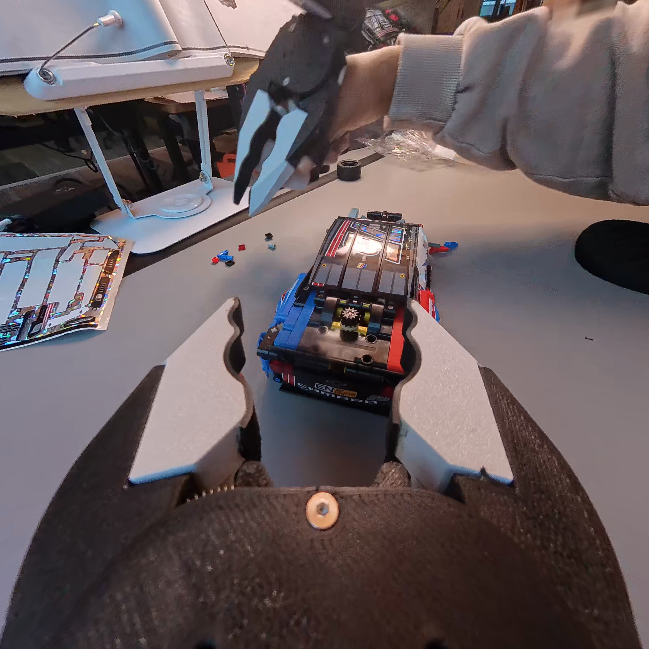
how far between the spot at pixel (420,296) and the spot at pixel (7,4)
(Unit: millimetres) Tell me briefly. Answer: As the crow flies, the spot at pixel (420,296) to the spot at pixel (7,4) is 400mm.
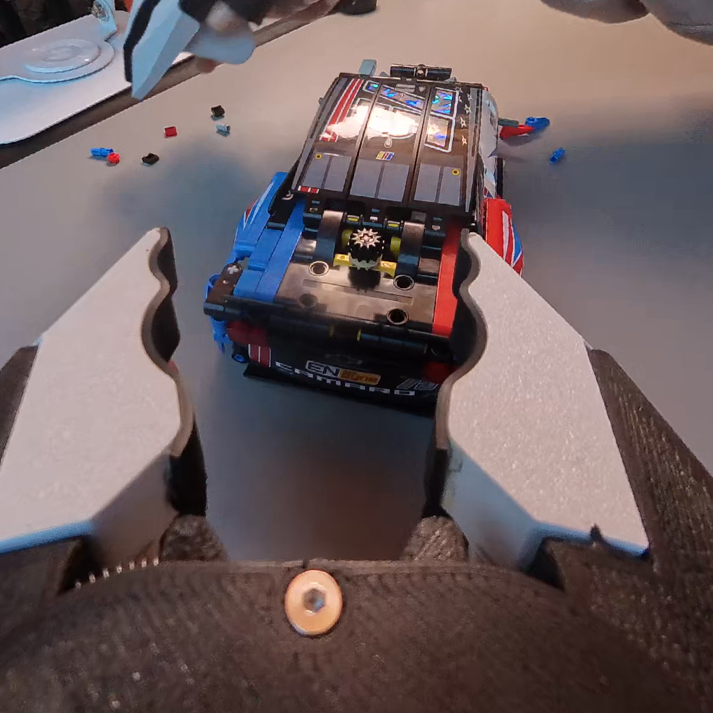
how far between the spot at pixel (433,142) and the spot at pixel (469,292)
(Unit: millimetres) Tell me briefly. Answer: As the crow flies, the spot at pixel (433,142) to the spot at pixel (469,292) is 114mm.
